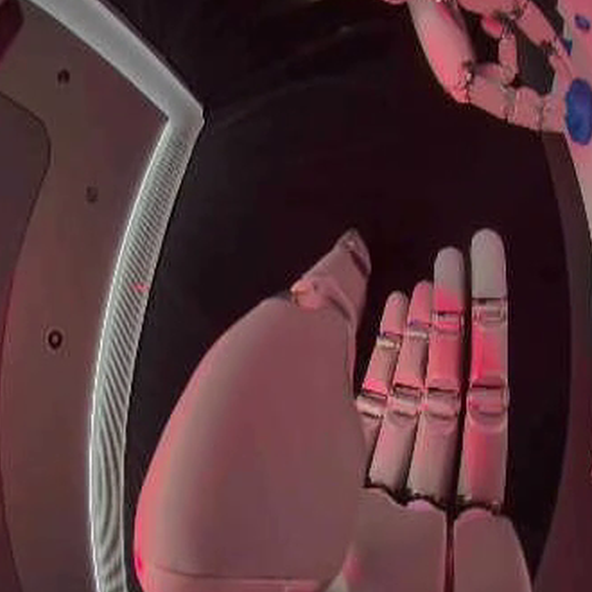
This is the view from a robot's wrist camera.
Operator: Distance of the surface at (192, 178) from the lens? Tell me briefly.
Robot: I'd say 1263 millimetres.
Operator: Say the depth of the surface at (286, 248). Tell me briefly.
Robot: Roughly 693 millimetres from the viewpoint.
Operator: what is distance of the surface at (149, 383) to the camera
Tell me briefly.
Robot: Roughly 995 millimetres.
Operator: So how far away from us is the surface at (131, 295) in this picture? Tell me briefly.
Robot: Around 1134 millimetres.
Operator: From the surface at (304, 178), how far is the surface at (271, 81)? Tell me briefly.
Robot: Approximately 698 millimetres.
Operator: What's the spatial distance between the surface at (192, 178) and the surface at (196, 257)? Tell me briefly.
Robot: 515 millimetres or so.
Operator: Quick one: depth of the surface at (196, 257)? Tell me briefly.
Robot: Somewhere near 979 millimetres.
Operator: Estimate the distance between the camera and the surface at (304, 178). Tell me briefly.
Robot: Looks like 739 millimetres.
